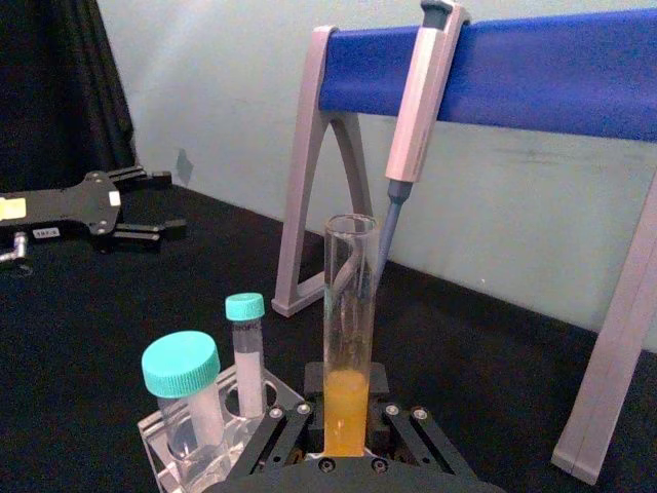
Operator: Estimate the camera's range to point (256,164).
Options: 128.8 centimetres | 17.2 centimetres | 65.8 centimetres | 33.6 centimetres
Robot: 65.8 centimetres
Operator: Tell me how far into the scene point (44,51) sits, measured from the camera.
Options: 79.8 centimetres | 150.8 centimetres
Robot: 79.8 centimetres
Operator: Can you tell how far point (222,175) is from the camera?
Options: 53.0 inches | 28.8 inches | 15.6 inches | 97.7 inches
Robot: 28.8 inches
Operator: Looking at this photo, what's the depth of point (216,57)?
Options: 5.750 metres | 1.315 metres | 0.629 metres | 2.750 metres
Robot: 0.629 metres
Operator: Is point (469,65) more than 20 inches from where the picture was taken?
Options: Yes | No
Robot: No
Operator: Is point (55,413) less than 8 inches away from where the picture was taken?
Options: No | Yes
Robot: No
